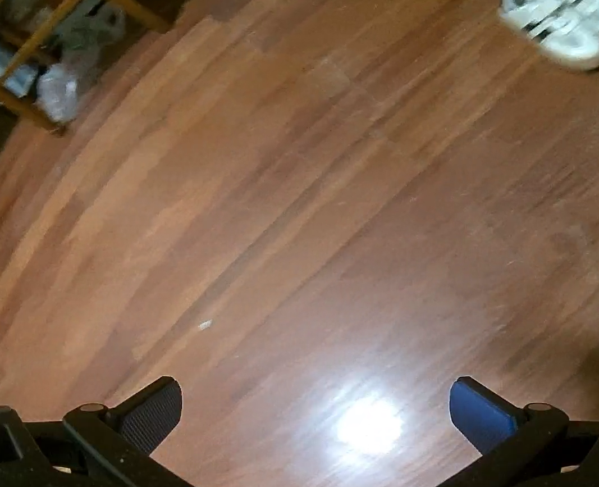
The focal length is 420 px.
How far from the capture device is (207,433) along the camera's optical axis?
48.9 cm

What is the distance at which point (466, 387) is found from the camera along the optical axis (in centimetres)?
12.0

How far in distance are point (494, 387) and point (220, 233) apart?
0.399 metres

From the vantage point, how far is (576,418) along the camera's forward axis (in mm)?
313

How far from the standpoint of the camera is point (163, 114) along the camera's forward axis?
0.739 meters

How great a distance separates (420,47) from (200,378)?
0.541 metres

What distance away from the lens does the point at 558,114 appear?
0.412 meters

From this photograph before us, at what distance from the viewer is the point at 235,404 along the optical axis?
1.587 feet

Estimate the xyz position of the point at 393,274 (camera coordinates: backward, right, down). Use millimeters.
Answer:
(-448, 102, 33)

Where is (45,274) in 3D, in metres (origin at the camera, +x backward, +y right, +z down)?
(-0.782, -0.546, 0.056)

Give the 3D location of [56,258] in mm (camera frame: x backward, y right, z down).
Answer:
(-774, -507, 21)

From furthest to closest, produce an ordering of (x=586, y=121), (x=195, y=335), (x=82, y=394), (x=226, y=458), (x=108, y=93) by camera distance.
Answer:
(x=108, y=93)
(x=82, y=394)
(x=195, y=335)
(x=226, y=458)
(x=586, y=121)

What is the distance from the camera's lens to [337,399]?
0.431 metres

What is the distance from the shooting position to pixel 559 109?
414mm

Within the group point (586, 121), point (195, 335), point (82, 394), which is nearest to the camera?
point (586, 121)

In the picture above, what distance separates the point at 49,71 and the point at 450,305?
3.887 ft

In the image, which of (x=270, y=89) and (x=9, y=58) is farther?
(x=9, y=58)

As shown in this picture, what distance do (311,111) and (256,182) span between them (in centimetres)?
12.7

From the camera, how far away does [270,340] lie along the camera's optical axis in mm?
490

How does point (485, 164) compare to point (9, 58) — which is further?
point (9, 58)

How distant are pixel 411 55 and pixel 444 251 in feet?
0.948

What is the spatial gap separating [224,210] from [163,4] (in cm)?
72.4

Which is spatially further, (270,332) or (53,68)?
(53,68)
